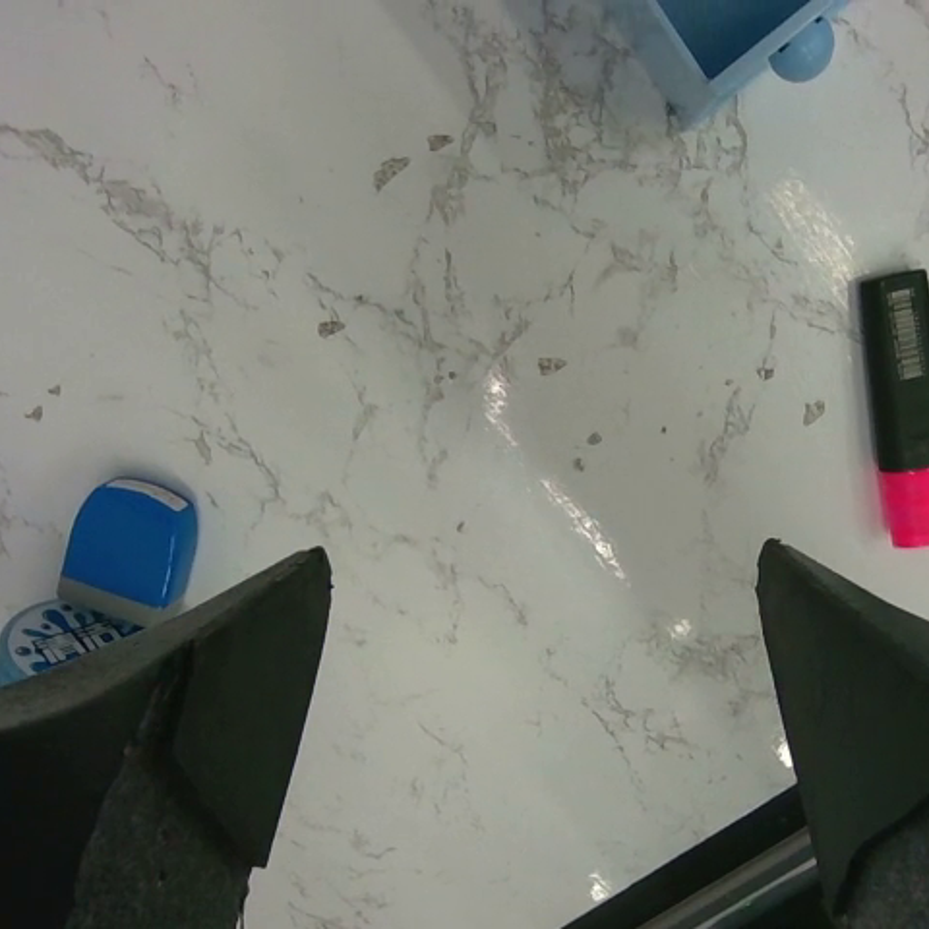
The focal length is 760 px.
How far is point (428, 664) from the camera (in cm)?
32.7
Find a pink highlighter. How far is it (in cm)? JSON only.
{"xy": [897, 308], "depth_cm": 27.4}
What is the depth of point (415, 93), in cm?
26.9
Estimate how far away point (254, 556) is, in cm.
31.5
